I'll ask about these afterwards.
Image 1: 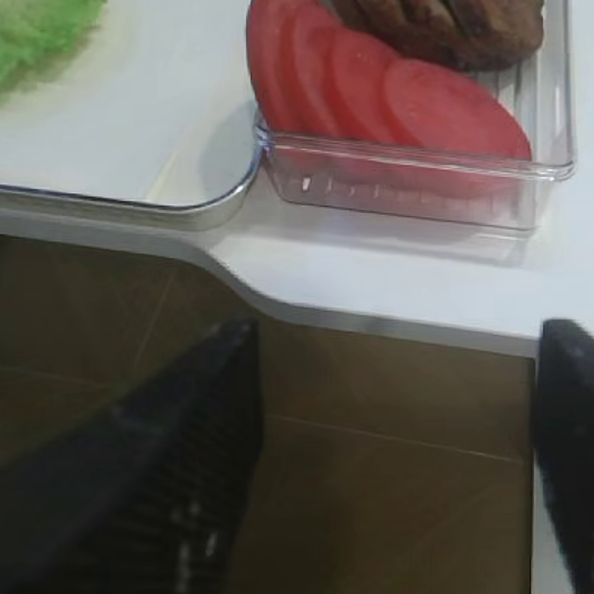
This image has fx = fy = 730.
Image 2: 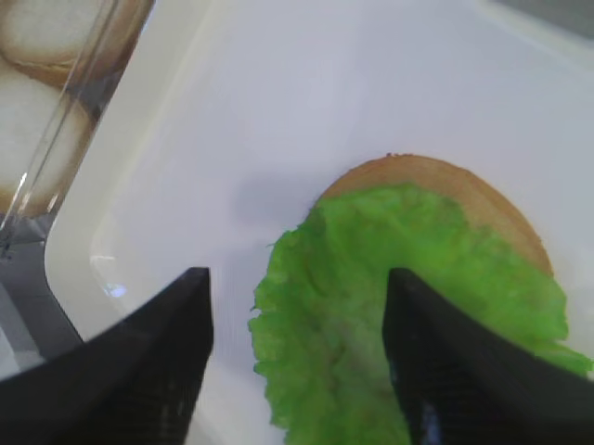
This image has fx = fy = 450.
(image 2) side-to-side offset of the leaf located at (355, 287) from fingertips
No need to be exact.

Right by 22 mm.

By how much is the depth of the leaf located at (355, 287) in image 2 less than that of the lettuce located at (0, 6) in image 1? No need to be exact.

203 mm.

